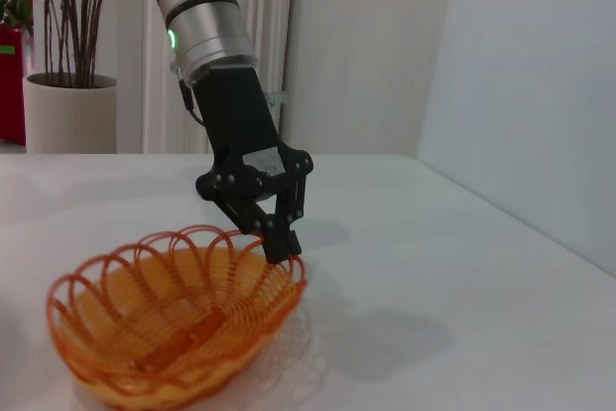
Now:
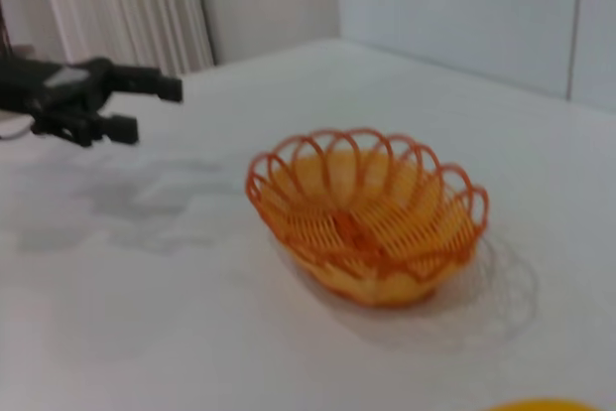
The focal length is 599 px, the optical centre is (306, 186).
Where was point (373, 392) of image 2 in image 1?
out of view
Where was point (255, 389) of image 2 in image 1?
out of view
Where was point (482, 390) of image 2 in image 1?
out of view
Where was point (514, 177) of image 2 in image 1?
[583, 354]
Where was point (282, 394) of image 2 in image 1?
out of view
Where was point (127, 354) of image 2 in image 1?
out of view
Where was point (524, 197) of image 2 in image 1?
[592, 381]
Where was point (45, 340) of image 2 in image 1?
[62, 393]
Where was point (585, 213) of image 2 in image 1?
out of view
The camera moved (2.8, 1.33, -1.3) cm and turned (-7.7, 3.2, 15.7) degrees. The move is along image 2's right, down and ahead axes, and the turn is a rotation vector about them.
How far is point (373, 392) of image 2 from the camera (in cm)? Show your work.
Same point in image 1: out of view, so can't triangulate
Depth ≈ 27.5 cm
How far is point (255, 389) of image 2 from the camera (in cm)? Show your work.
Same point in image 1: out of view, so can't triangulate
Depth ≈ 28.4 cm
